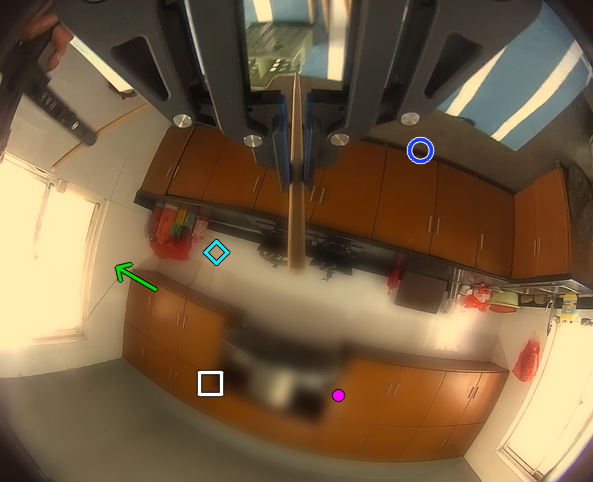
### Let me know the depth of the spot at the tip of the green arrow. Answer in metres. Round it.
Depth: 1.6 m.

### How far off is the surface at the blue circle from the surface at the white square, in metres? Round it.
2.4 m

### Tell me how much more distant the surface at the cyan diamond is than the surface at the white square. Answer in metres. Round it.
The gap is 0.6 m.

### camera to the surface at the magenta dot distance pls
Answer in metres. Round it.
I'd say 1.3 m.

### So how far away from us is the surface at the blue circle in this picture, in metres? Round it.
It's about 1.4 m away.

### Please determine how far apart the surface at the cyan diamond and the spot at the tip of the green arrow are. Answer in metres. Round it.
Estimated: 1.0 m.

